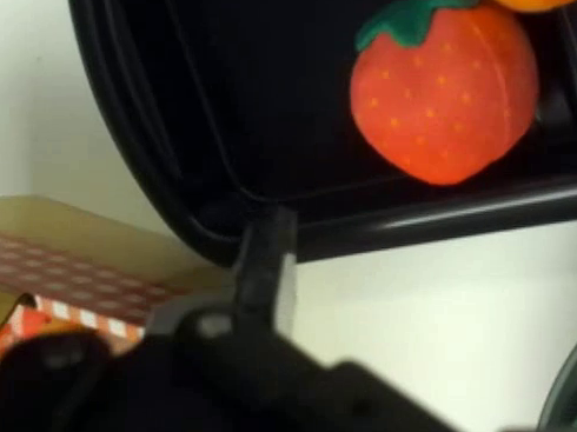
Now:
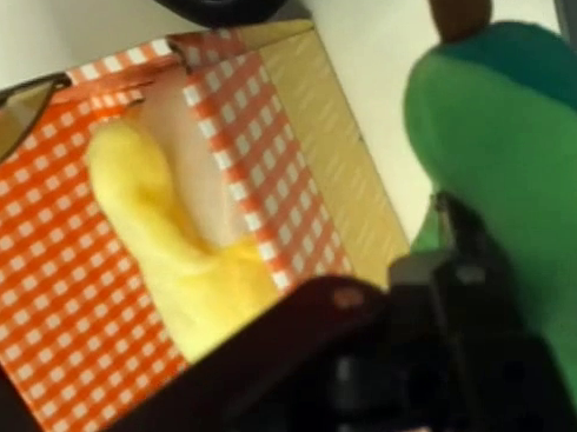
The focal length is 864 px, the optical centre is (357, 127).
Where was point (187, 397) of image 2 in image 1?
on the gripper
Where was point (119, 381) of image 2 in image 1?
out of view
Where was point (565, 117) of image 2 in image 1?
out of view
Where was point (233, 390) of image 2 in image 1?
on the gripper
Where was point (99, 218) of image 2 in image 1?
out of view
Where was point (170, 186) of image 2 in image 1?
out of view
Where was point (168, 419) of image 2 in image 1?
on the gripper
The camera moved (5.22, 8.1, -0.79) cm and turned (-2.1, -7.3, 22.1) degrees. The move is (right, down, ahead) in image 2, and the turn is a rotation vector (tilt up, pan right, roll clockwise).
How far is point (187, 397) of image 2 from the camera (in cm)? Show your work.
Same point in image 1: it moves with the camera, so can't triangulate
Depth by eye: about 10.0 cm
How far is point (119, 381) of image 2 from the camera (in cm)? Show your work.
Same point in image 1: out of view, so can't triangulate
Depth by eye: about 39.9 cm
